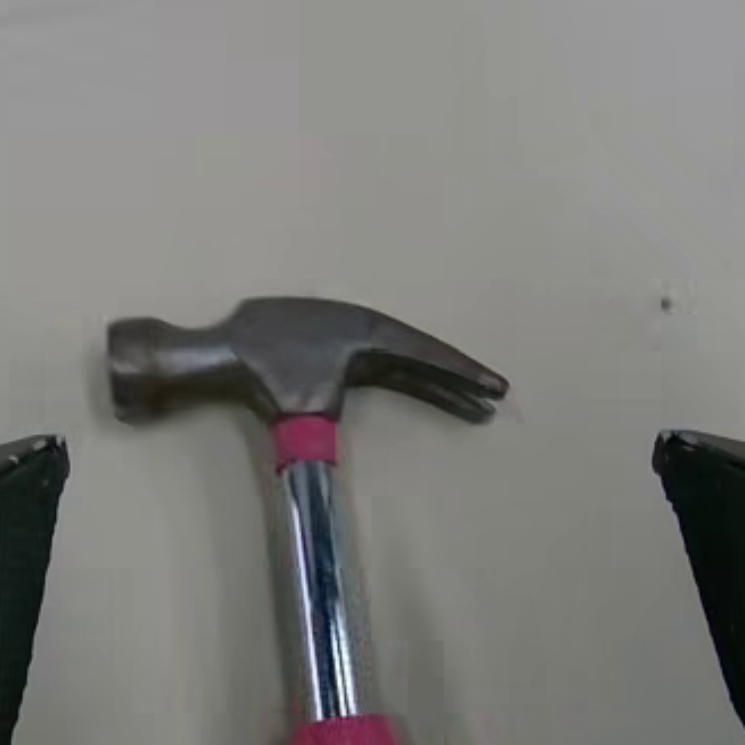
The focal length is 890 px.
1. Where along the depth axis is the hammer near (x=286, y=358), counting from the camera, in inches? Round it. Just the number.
6
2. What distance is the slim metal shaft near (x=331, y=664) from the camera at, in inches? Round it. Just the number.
5
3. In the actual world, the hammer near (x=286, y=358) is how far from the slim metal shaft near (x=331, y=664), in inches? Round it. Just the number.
2
